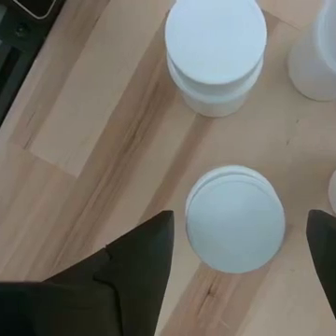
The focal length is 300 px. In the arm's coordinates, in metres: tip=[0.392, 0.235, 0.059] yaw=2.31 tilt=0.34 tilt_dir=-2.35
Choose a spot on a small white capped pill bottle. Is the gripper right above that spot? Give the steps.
Small white capped pill bottle: pixel (235, 220)
Spot straight below the gripper: (243, 221)
Offset right in the picture: about -0.002 m
Offset up in the picture: about 0.001 m
Picture right, in the arm's axes = (cos(yaw), sin(yaw)) = (cos(2.31), sin(2.31)) = (-0.674, 0.739)
Picture up, in the arm's axes = (-sin(yaw), cos(yaw)) = (-0.739, -0.674)
Move = offset right * picture right + offset up * picture up = -0.002 * (-0.674, 0.739) + 0.001 * (-0.739, -0.674) = (0.001, -0.002) m
New position = tip + move = (0.392, 0.235) + (0.001, -0.002) = (0.393, 0.233) m
Distance to move = sqrt(0.001^2 + (-0.002)^2) = 0.002 m
Lined up (within 0.02 m)? 0.002 < 0.02, so yes
